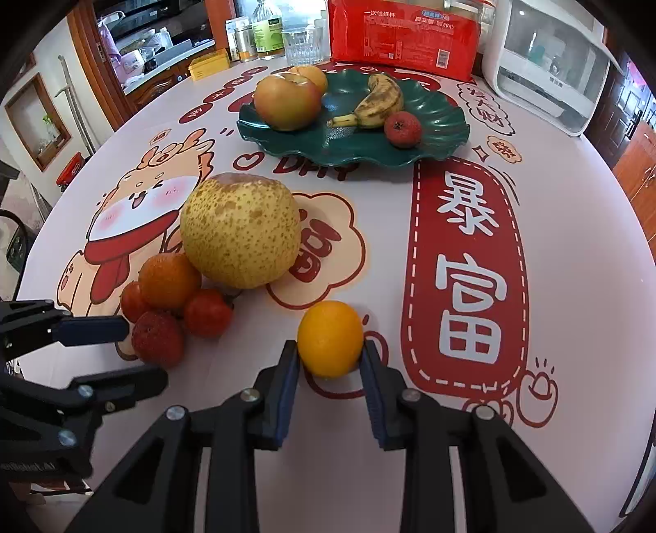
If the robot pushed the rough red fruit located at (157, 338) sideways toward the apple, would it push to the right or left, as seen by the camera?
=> right
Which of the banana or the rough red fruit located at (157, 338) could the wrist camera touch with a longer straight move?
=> the banana
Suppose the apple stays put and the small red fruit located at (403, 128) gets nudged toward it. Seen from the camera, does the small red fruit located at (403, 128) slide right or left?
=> left
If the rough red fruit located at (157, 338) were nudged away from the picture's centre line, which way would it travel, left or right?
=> left
